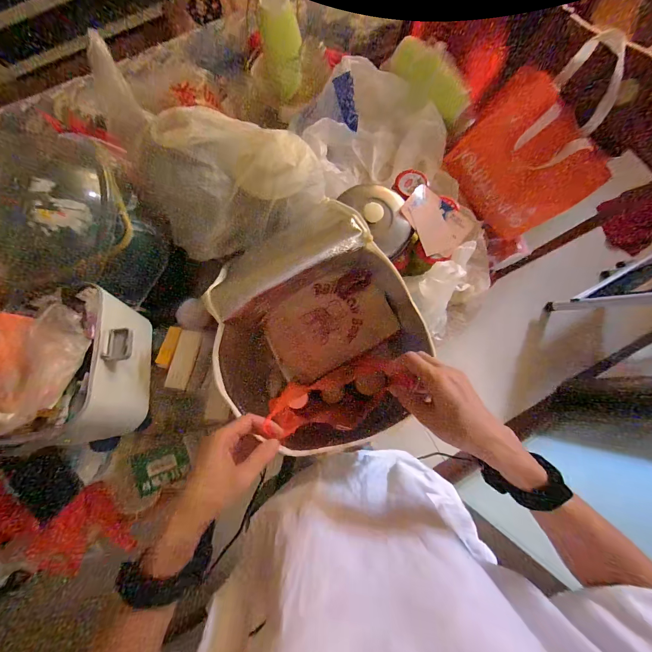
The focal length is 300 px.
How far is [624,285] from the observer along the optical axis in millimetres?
1016

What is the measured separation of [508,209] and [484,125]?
207 millimetres

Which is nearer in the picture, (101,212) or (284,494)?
(284,494)

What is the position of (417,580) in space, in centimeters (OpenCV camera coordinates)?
(7.4, 20.6, 24.3)

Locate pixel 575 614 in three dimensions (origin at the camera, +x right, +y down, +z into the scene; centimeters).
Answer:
(22.3, 25.7, 26.9)

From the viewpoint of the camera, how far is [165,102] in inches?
25.35

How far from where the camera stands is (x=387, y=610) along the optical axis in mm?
217

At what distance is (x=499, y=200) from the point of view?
738 millimetres

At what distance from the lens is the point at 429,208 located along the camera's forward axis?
590mm

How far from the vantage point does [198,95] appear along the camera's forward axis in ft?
2.243

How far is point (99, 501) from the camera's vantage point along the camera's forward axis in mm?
441

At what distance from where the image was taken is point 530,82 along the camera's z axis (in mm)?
638

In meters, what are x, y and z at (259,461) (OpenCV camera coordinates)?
(-0.073, 0.147, 0.326)

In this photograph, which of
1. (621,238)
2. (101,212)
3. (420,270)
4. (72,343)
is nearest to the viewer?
(72,343)

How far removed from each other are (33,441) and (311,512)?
13.70 inches

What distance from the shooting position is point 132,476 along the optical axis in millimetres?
470

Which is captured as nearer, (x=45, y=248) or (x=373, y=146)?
(x=45, y=248)

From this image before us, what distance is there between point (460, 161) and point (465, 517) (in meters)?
0.782

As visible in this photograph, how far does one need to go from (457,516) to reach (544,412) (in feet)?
2.845

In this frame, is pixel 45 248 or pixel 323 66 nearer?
pixel 45 248

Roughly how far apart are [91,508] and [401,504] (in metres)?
0.436

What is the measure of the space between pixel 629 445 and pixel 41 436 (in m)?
1.204

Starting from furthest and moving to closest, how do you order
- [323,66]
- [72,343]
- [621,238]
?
1. [621,238]
2. [323,66]
3. [72,343]
